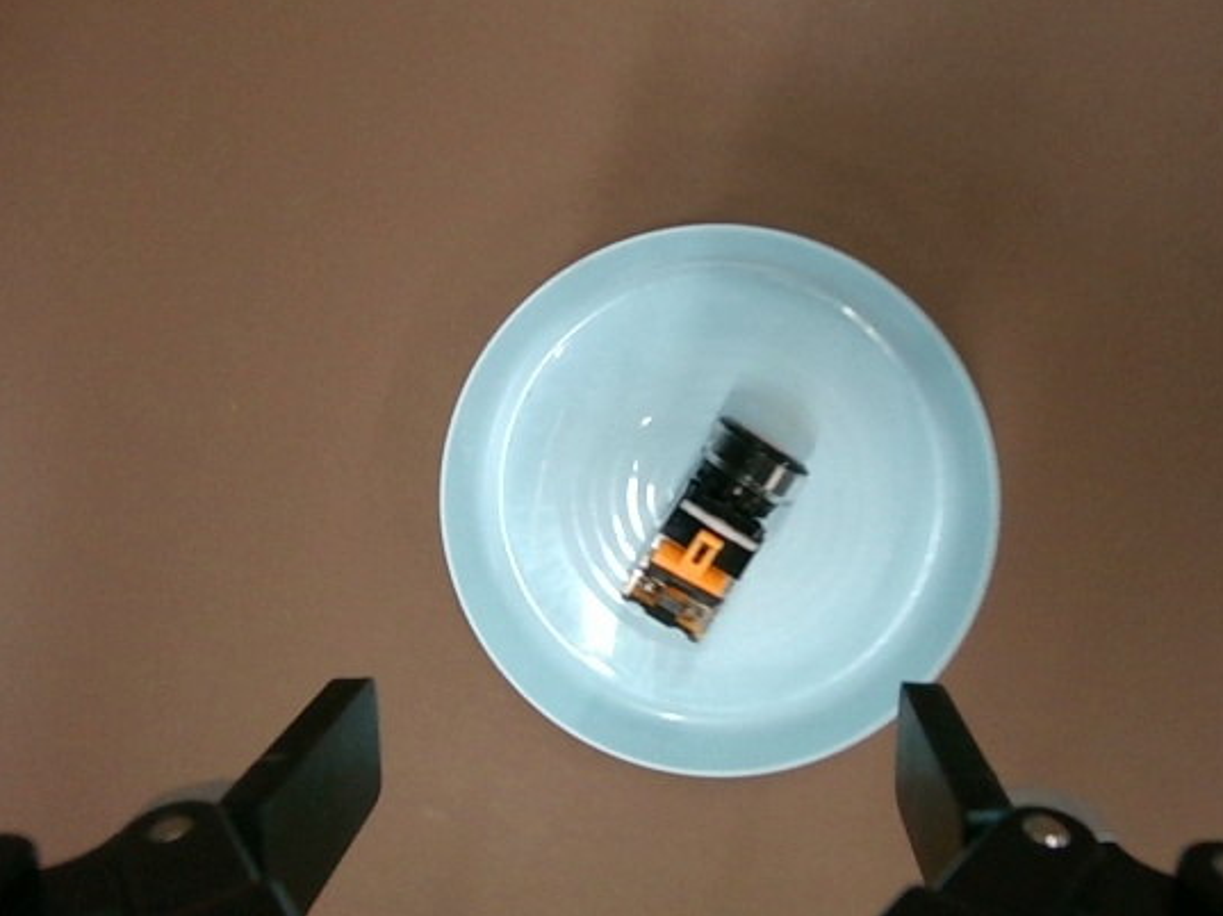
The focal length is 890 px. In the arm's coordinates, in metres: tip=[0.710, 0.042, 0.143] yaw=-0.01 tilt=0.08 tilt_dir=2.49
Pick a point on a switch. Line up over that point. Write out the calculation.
Switch: pixel (718, 529)
Spot straight below the gripper: (685, 582)
Gap right in the image ~ 0.011 m
Gap up in the image ~ 0.017 m
Image right, in the arm's axes = (cos(yaw), sin(yaw)) = (cos(-0.01), sin(-0.01)) = (1.000, -0.010)
Image up, in the arm's axes = (-sin(yaw), cos(yaw)) = (0.010, 1.000)
Move = gap right * image right + gap up * image up = 0.011 * (1.000, -0.010) + 0.017 * (0.010, 1.000) = (0.011, 0.017) m
Target = tip + move = (0.710, 0.042) + (0.011, 0.017) = (0.721, 0.059) m
Distance to move = sqrt(0.011**2 + 0.017**2) = 0.02025 m
Lined up to begin with (within 0.02 m)? 0.02025 >= 0.02, so no
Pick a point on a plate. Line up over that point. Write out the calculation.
Plate: pixel (529, 616)
Spot straight below the gripper: (685, 582)
Gap right in the image ~ -0.057 m
Gap up in the image ~ -0.019 m
Image right, in the arm's axes = (cos(yaw), sin(yaw)) = (cos(-0.01), sin(-0.01)) = (1.000, -0.010)
Image up, in the arm's axes = (-sin(yaw), cos(yaw)) = (0.010, 1.000)
Move = gap right * image right + gap up * image up = -0.057 * (1.000, -0.010) + (-0.019) * (0.010, 1.000) = (-0.057, -0.018) m
Target = tip + move = (0.710, 0.042) + (-0.057, -0.018) = (0.653, 0.024) m
Distance to move = sqrt((-0.057)**2 + (-0.018)**2) = 0.060 m
Lined up to begin with (within 0.02 m)? 0.060 >= 0.02, so no
